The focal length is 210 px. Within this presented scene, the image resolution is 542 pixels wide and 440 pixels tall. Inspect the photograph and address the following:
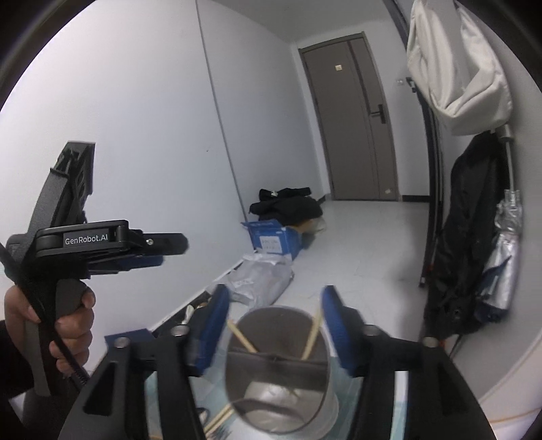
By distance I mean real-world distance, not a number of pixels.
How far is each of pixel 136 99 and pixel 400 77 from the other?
7.525 feet

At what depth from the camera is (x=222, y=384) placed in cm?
28.4

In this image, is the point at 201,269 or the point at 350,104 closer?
the point at 201,269

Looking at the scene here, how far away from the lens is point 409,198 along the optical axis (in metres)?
1.995

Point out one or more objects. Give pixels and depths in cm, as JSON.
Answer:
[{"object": "metal utensil holder", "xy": [280, 369], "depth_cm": 17.7}]

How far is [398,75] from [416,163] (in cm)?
98.2

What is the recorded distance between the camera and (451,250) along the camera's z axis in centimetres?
28.5

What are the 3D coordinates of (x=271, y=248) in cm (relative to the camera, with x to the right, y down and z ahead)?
(-4.1, 9.4, 146.1)

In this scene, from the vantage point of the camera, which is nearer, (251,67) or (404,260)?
(404,260)

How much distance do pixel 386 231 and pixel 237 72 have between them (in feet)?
5.685

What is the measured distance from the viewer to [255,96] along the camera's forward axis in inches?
56.30

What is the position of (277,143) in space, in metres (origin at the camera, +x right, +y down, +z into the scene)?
(0.005, -0.806, 1.715)

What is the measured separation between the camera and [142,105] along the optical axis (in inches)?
29.67

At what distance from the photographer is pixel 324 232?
1753mm

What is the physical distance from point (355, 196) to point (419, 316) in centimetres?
190.0

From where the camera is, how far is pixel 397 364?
58mm

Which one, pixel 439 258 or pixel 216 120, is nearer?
pixel 439 258

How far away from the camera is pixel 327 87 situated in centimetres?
191.9
